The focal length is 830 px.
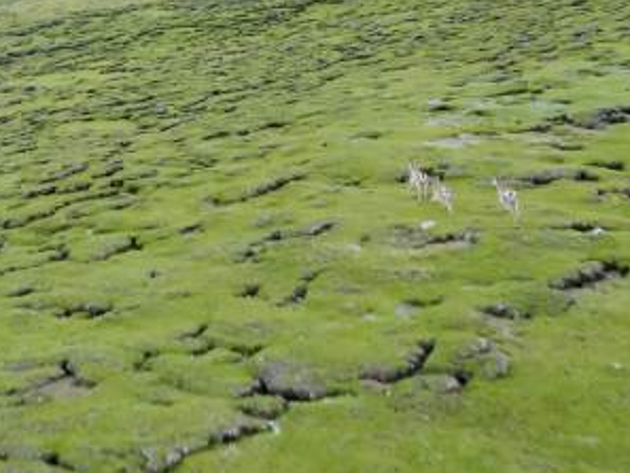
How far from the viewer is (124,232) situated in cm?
2320

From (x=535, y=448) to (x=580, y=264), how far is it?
261 inches

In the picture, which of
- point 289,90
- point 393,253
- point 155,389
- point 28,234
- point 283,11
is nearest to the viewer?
point 155,389

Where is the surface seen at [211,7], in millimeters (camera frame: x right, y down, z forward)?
(-8050, -17729, 63519)

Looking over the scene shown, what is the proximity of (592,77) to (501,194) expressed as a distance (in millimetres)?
15018

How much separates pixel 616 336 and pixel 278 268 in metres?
7.18

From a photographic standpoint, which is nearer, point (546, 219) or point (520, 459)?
point (520, 459)

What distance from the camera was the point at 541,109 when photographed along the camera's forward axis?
30772 millimetres

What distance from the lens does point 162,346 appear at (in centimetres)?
1621

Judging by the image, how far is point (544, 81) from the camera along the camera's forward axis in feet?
112

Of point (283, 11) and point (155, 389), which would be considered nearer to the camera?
point (155, 389)

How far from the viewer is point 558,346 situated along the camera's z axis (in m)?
15.1

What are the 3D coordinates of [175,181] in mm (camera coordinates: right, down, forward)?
(-4665, -1841, 27259)

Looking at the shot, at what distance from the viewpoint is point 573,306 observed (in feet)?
54.5

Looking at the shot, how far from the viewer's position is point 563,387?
45.7 feet

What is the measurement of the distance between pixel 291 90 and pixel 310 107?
14.0ft

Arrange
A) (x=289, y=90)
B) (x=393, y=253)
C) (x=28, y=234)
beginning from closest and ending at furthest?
(x=393, y=253)
(x=28, y=234)
(x=289, y=90)

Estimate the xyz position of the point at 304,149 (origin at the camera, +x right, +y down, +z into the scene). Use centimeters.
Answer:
(-42, -299, 2878)

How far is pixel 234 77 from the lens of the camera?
43.1 metres

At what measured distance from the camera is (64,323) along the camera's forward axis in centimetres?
1767

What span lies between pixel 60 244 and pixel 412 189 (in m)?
9.91

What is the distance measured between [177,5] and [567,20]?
32522 millimetres

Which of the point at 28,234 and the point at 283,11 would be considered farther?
the point at 283,11
